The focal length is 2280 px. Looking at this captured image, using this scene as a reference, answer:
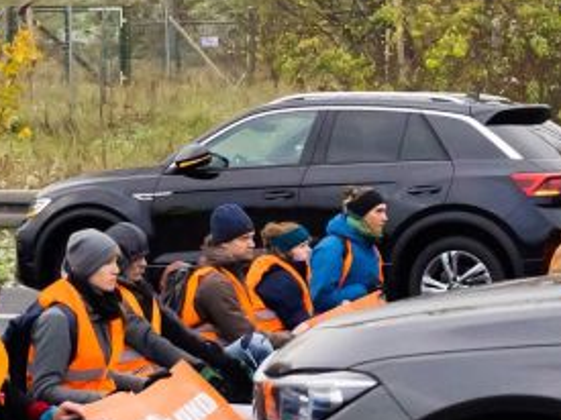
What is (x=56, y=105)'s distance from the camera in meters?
31.2

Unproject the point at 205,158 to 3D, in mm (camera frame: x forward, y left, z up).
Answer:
(15902, 527, 362)

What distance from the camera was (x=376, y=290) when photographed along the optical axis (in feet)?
41.6

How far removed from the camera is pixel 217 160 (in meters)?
16.0

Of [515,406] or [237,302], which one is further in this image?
[237,302]

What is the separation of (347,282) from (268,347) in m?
2.02

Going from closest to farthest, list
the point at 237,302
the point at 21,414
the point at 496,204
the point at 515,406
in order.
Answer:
the point at 515,406, the point at 21,414, the point at 237,302, the point at 496,204

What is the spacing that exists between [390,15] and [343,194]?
1008 cm

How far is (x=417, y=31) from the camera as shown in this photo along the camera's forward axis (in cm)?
2581

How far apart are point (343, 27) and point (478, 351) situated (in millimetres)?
22987

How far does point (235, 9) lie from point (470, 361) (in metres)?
35.8

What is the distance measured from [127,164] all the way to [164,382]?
56.9 feet

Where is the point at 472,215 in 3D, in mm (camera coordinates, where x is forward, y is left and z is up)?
(15054, -1260, -35)

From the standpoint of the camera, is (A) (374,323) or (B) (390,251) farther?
(B) (390,251)

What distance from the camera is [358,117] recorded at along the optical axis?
15635mm

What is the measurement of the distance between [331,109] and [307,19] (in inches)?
525

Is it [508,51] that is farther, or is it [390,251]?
[508,51]

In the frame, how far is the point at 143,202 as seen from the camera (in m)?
16.1

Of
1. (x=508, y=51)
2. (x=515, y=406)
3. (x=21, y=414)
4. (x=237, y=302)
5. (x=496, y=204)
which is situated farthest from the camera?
(x=508, y=51)

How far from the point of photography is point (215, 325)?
1092 cm

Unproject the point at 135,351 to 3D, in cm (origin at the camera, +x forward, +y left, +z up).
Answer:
(955, 61, -60)

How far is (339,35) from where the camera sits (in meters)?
28.3

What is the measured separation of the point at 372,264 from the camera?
12.7 meters
